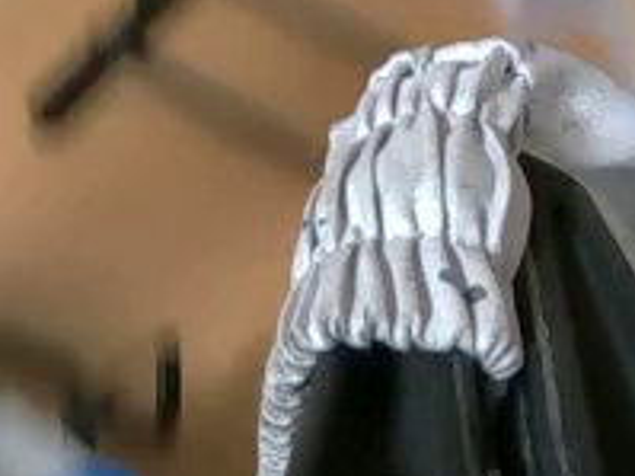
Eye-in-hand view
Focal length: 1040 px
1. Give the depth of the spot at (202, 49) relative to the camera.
Maybe 115.3 cm.
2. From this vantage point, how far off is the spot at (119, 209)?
107.5 cm from the camera.
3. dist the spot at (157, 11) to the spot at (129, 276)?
Roughly 31.9 cm.
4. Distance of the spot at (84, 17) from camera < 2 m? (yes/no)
yes
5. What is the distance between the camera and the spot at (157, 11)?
117.4 cm from the camera.
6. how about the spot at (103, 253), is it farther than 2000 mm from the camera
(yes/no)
no
